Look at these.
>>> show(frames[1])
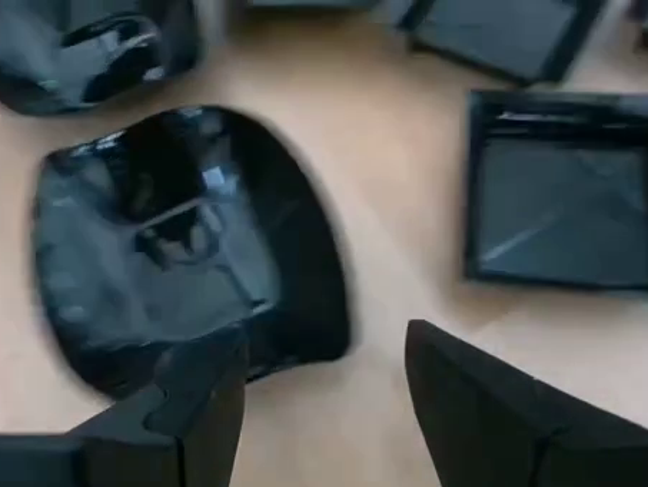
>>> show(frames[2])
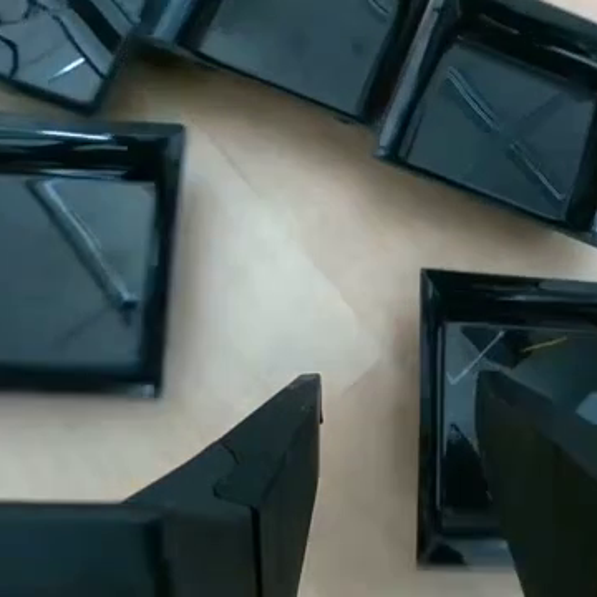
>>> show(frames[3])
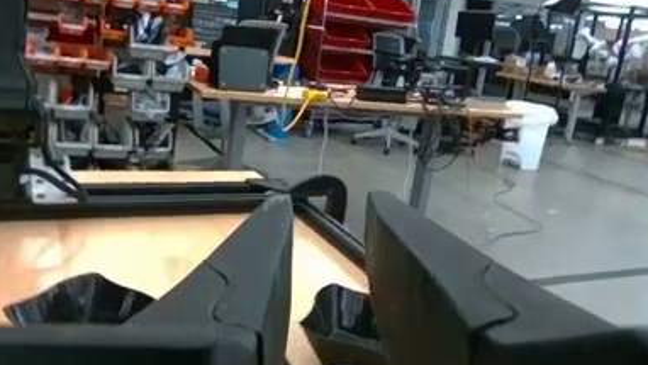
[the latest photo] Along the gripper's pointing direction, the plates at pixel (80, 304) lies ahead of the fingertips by 0.254 m.
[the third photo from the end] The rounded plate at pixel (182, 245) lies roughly 0.049 m from the fingertips.
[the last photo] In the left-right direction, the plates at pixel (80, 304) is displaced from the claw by 0.160 m left.
